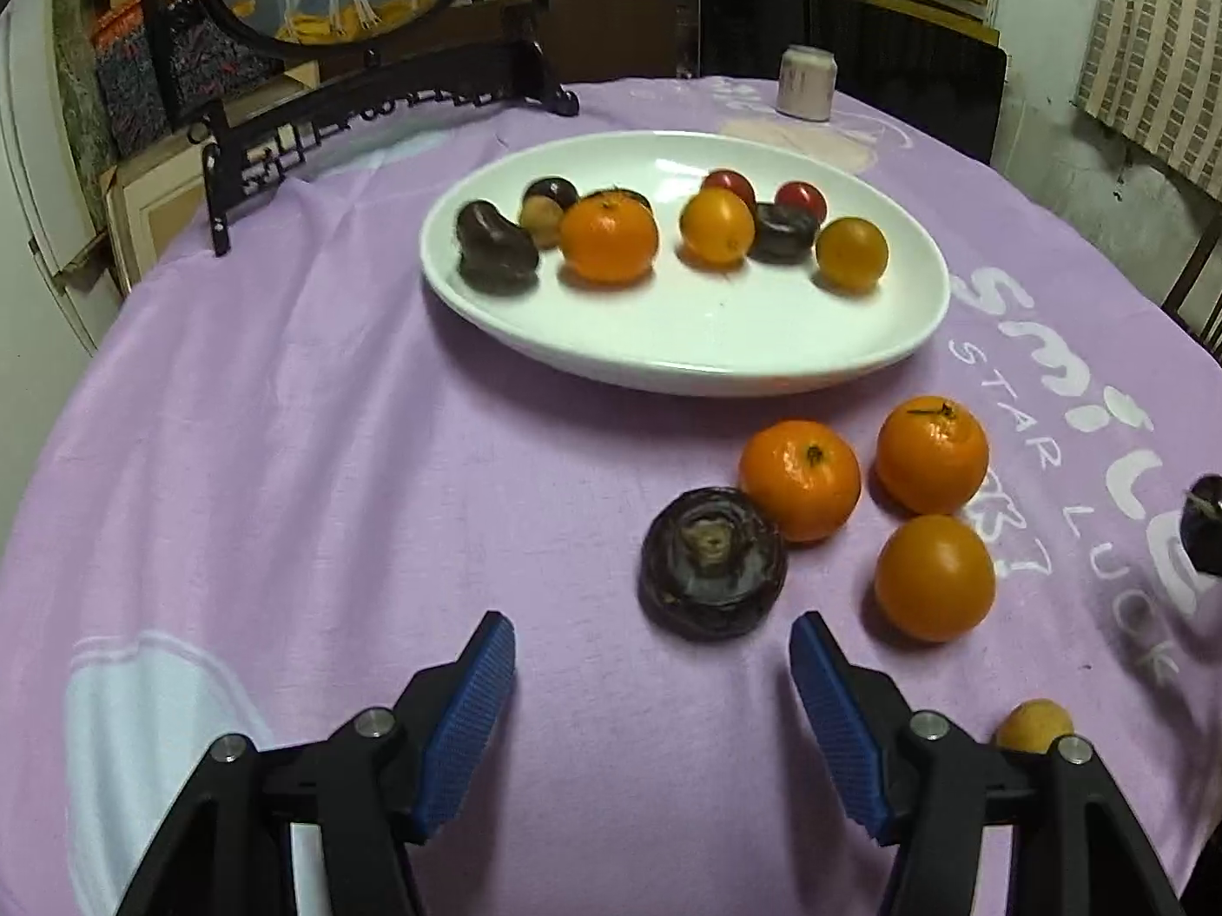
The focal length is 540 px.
If the photo were cut vertically halfway between the small yellow fruit @ [1033, 728] and the dark wrinkled fruit @ [715, 563], would the dark wrinkled fruit @ [715, 563] be on the left or right piece?
left
In Hebrew reading order, which of the dark wrinkled fruit @ [715, 563] or the small yellow fruit @ [1033, 728] would be read first?
the small yellow fruit
In standard image coordinates, where y grows downward, which of the small yellow fruit @ [1033, 728] or the dark wrinkled fruit @ [715, 563] has the larger y value?
the small yellow fruit
